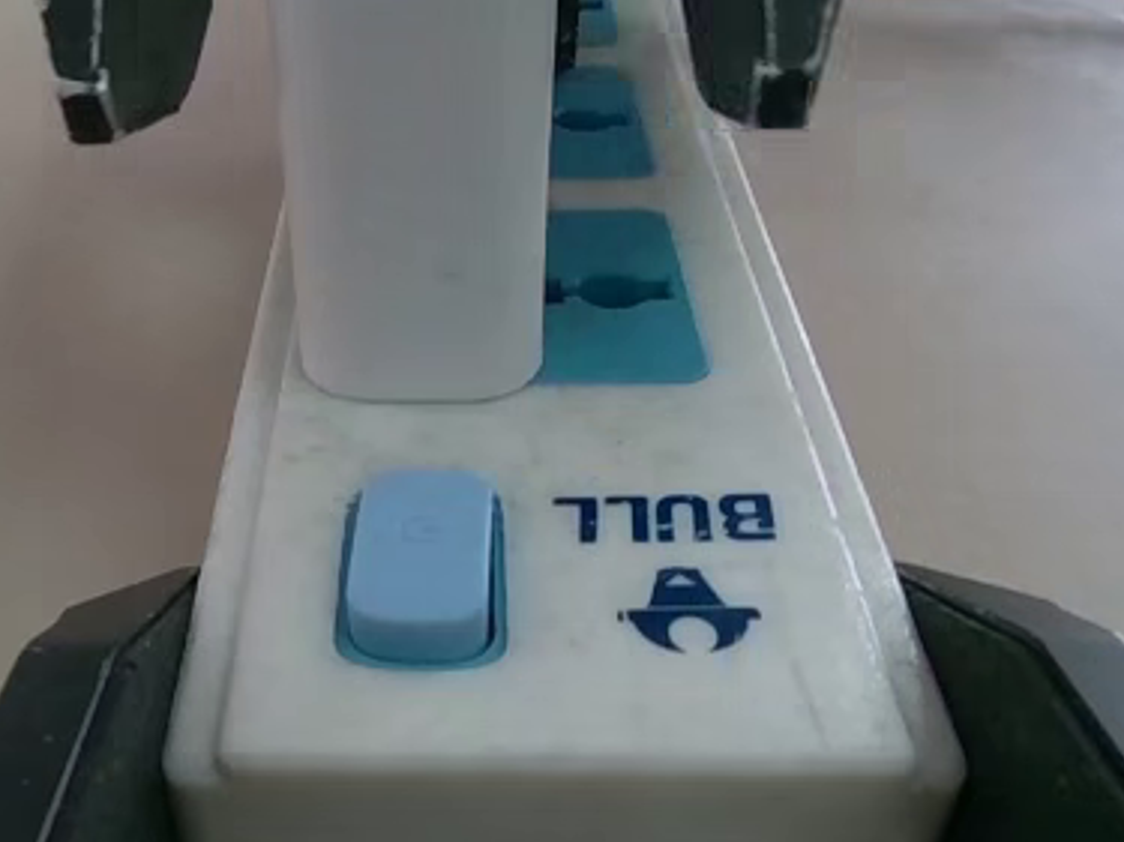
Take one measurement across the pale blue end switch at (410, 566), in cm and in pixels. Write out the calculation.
Actual span ≈ 1.1 cm
Endpoints: (346, 565), (493, 569)
Span in pixels = √((493 − 346)² + (569 − 565)²) = 147 px
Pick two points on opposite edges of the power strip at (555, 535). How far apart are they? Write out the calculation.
Actual span ≈ 6.0 cm
Endpoints: (187, 666), (839, 435)
Span in pixels = √((839 − 187)² + (666 − 435)²) = 692 px
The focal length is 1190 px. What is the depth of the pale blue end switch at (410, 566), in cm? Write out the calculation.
Distance = focal length × actual span / span in pixels = 1190 × 1.1 / 147 = 8.9 cm
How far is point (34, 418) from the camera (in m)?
0.160
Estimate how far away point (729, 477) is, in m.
0.102
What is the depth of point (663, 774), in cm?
8.1
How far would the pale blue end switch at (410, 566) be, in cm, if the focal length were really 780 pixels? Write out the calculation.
Distance = focal length × actual span / span in pixels = 780 × 1.1 / 147 = 5.8 cm
